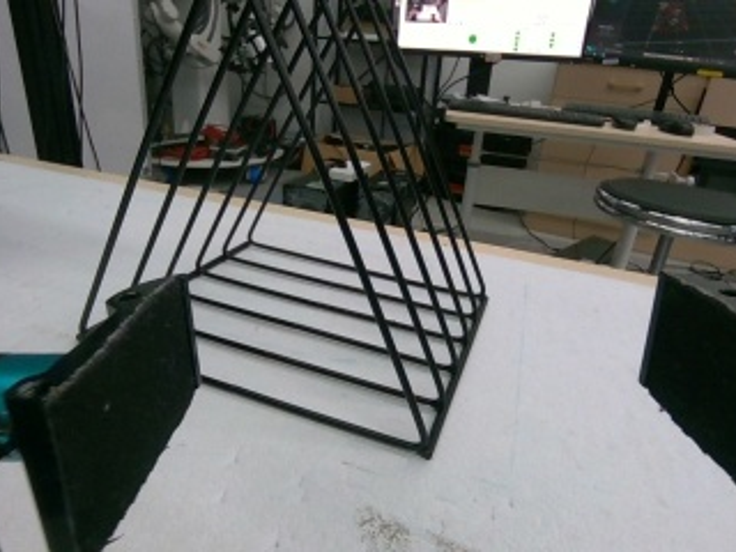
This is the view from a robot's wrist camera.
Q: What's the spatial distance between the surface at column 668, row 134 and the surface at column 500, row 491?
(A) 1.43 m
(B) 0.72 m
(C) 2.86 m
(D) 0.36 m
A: (A)
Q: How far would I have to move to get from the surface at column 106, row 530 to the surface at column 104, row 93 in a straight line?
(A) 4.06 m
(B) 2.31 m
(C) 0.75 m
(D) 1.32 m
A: (B)
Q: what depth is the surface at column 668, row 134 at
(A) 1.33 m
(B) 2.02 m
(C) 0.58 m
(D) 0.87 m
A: (A)
